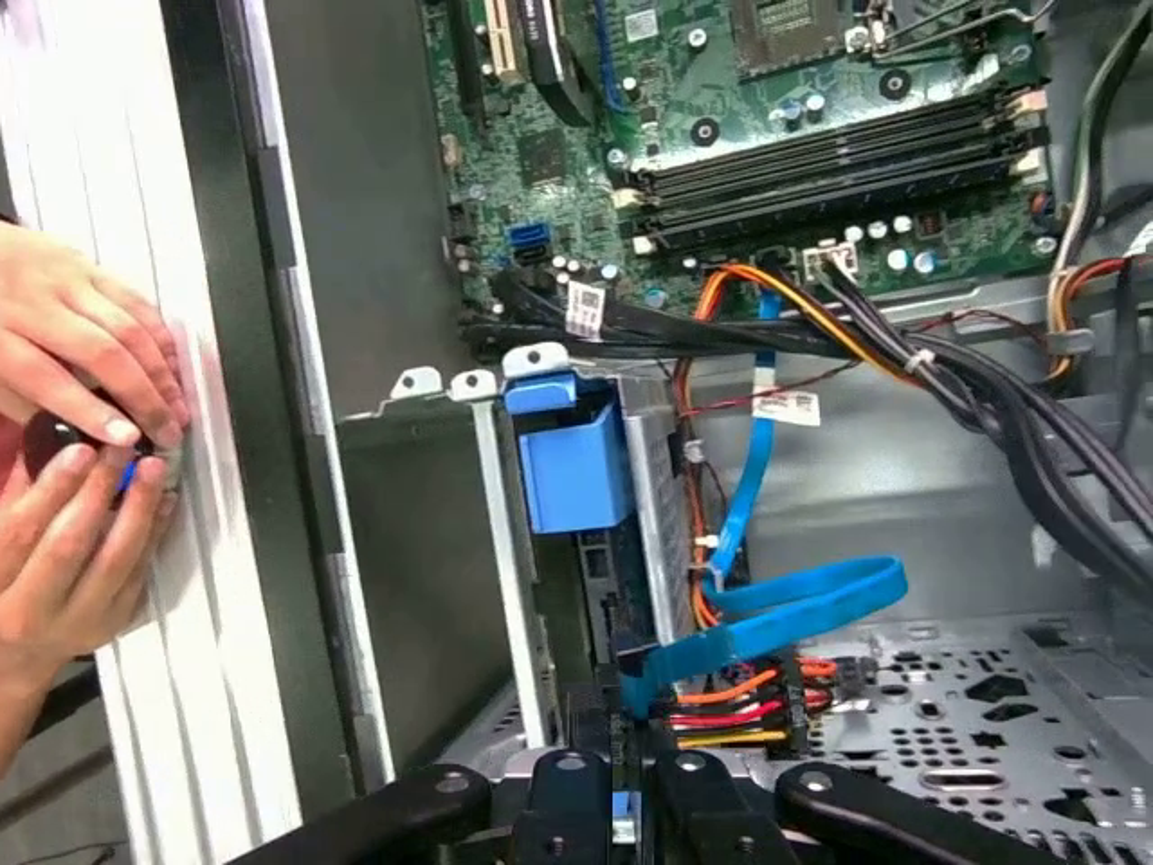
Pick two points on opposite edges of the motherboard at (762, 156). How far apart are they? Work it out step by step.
Actual size: about 24.5 cm
Edge pixels: (442, 156), (1045, 156)
Size in the image = 1045 - 442 = 603 px
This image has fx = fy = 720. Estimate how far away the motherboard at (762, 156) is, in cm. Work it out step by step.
Depth = focal length * actual size / size in the image = 720 * 24.5 / 603 = 29.3 cm
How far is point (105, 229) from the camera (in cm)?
41.6
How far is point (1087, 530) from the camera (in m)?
0.181
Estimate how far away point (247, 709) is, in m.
0.413
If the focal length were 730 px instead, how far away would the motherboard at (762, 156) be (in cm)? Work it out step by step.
Depth = focal length * actual size / size in the image = 730 * 24.5 / 603 = 29.7 cm
